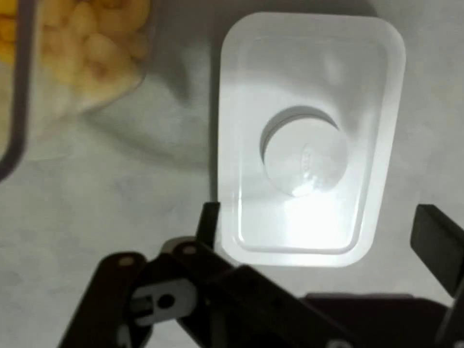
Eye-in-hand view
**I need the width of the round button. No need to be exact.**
Roughly 0.06 m.

